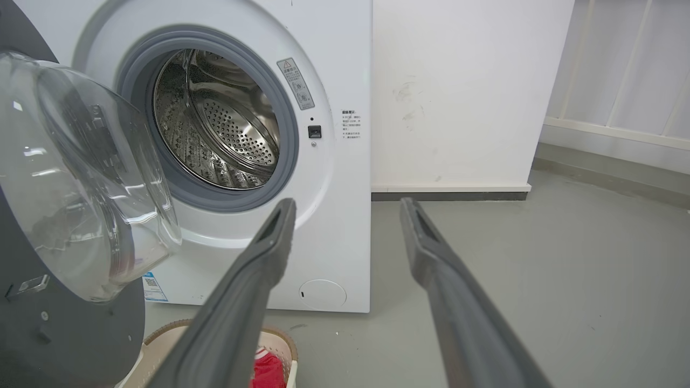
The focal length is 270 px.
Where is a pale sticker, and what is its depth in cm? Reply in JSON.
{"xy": [288, 68], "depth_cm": 41.9}
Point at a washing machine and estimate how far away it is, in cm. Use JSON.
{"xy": [228, 87], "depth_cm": 81.2}
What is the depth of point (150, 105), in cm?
52.9
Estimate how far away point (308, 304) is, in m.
0.66
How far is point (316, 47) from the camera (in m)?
0.39
